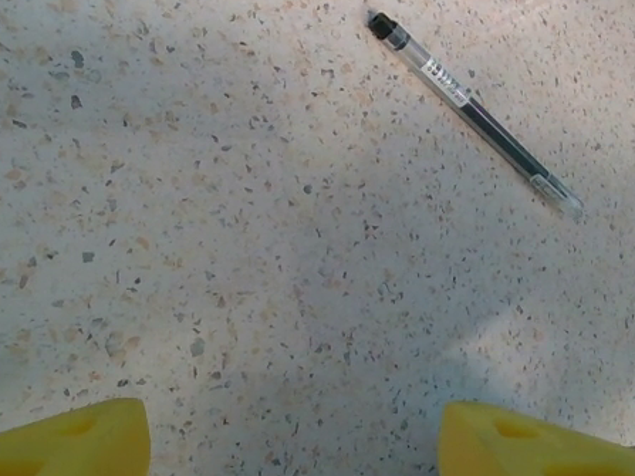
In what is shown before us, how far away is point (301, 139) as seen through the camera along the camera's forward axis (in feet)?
0.602

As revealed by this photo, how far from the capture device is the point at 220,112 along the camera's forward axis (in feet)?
0.543

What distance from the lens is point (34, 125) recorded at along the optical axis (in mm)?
132

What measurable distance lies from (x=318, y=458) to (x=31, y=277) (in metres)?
0.102

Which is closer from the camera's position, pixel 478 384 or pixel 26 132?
pixel 26 132

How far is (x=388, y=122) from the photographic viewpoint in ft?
0.689

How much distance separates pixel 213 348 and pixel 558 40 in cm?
25.2

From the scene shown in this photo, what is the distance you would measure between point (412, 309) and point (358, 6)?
0.377 ft

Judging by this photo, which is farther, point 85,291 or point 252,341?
point 252,341

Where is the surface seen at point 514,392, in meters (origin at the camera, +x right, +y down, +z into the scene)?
(0.083, 0.065, 0.239)

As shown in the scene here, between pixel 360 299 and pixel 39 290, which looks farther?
pixel 360 299

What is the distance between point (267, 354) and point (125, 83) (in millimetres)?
88

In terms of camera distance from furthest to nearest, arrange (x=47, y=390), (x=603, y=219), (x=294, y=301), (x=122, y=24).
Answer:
(x=603, y=219) → (x=294, y=301) → (x=122, y=24) → (x=47, y=390)

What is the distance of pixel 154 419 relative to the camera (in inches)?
5.66

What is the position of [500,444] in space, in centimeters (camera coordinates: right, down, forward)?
(2.4, 2.7, 7.5)

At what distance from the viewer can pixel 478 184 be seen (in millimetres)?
240

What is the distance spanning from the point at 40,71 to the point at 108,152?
26 millimetres

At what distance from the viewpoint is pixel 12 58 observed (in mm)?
131

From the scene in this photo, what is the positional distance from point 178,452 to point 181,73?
0.349 feet

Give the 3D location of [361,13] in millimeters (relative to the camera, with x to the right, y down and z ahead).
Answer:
(17, -85, 208)

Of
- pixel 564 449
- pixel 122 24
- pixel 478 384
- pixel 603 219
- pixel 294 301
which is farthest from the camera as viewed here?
pixel 603 219

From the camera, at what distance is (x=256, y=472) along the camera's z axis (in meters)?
0.161

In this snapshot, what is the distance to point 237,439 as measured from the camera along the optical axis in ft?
0.518
